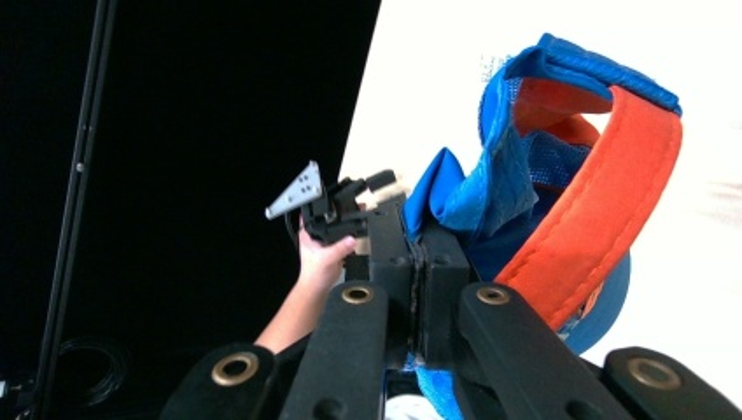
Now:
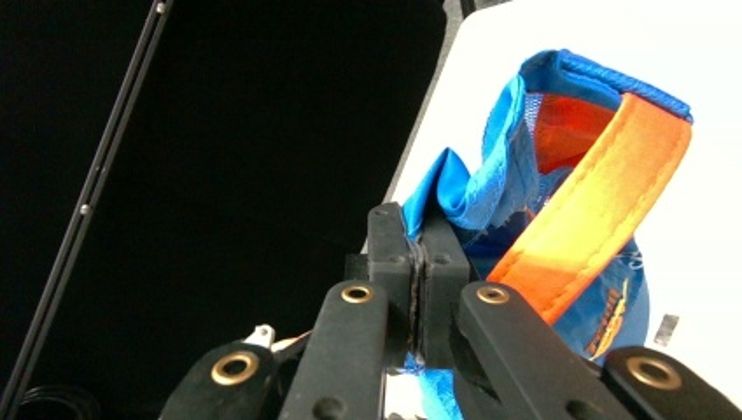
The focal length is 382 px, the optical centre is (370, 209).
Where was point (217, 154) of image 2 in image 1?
[197, 104]
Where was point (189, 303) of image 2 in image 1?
[194, 251]
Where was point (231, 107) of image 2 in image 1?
[203, 56]
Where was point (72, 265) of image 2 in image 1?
[79, 222]
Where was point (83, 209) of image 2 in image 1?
[78, 167]
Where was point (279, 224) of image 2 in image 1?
[266, 168]
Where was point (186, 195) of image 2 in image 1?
[173, 147]
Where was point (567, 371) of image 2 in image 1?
on the gripper
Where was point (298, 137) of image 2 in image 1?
[272, 80]
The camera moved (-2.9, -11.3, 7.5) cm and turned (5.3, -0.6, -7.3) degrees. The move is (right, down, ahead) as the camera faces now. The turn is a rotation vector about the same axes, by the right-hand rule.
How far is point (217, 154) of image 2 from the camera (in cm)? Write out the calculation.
Match in image 1: (197, 104)
Lens distortion: small
Corrected for the turn = (197, 104) rotated by (-5.3, 0.6, 7.3) degrees = (218, 121)
Parallax in y = 121 - 154 = -33 px
Pixels from centre = 121 - 209 = -88 px
Depth = (focal length × move down - pixels from centre × move ahead) / parallax = (382 × (-11.3) - (-88) × 7.5) / (-33) = (-4316.6 - (-660)) / (-33) = -3656.6 / (-33) = 110.8 cm
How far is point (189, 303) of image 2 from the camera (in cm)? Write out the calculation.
Match in image 1: (194, 251)
Lens distortion: small
Corrected for the turn = (194, 251) rotated by (-5.3, 0.6, 7.3) degrees = (191, 264)
Parallax in y = 264 - 303 = -39 px
Pixels from centre = 264 - 209 = 55 px
Depth = (focal length × move down - pixels from centre × move ahead) / parallax = (382 × (-11.3) - 55 × 7.5) / (-39) = (-4316.6 - 412.5) / (-39) = -4729.1 / (-39) = 121.3 cm
